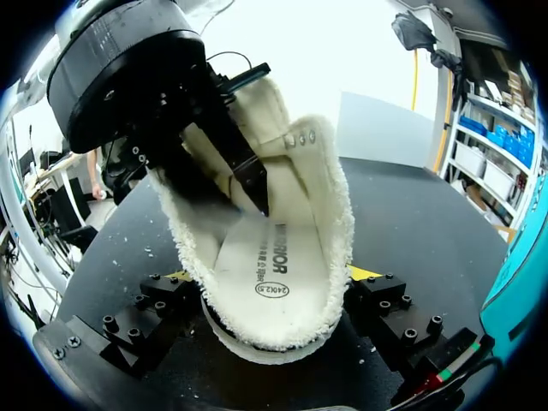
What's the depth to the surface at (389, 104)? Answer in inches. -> 11.2 in
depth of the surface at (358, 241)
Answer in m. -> 0.154 m
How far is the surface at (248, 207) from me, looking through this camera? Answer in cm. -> 14.7 cm
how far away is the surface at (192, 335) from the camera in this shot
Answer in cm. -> 7.9 cm
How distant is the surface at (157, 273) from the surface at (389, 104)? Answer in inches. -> 18.1 in
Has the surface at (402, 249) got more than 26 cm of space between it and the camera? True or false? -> false
